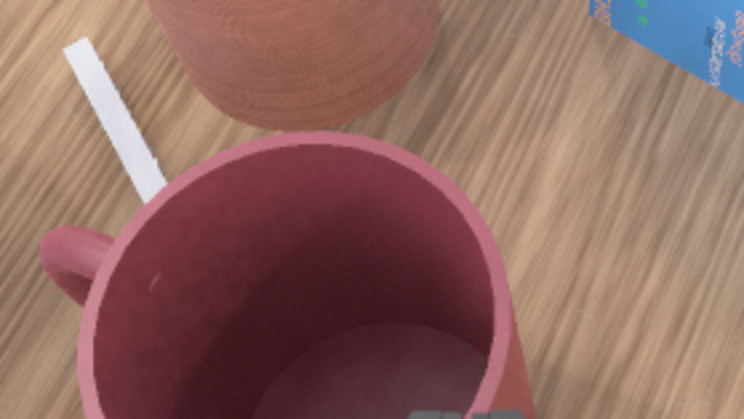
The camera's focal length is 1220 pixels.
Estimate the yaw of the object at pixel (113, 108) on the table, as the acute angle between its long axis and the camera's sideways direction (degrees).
62
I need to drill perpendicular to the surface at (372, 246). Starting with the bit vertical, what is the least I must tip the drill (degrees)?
90
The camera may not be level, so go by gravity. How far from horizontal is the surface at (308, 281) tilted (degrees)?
90
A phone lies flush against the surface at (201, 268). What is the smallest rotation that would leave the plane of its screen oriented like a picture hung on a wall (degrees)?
0
